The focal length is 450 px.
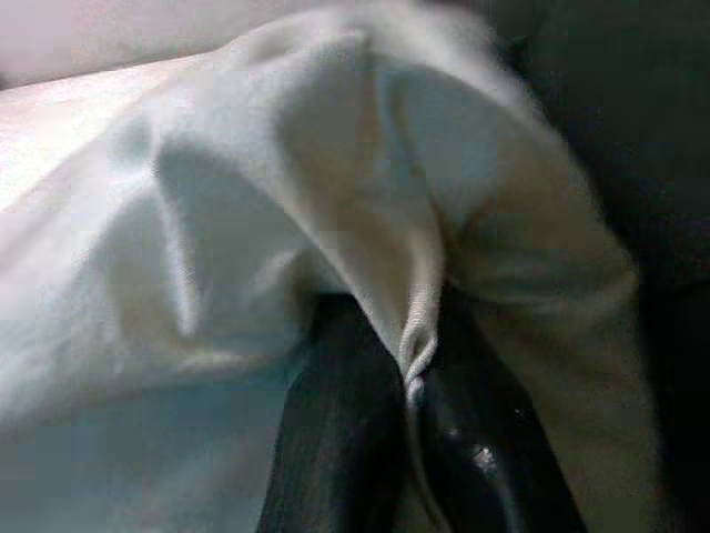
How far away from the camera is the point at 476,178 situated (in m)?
0.081

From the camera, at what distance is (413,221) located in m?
0.072

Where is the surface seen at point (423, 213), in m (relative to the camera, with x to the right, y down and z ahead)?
(0.011, -0.008, 0.075)

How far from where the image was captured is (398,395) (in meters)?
0.066

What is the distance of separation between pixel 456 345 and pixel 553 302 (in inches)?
1.44

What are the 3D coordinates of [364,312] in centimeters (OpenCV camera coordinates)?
(0.1, 0.8, 7.2)

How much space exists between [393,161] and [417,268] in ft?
0.065

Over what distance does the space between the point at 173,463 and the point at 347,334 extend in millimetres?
39

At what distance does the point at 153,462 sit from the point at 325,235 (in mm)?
51

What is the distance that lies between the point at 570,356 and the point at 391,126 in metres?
0.059

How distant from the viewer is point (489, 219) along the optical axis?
0.285 ft

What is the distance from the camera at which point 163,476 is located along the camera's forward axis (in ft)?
0.259

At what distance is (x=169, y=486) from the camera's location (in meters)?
0.079

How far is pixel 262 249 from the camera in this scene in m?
0.069

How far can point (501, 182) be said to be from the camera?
0.273 feet

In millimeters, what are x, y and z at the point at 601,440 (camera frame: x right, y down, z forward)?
(48, 35, 89)

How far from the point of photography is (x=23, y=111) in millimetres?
941
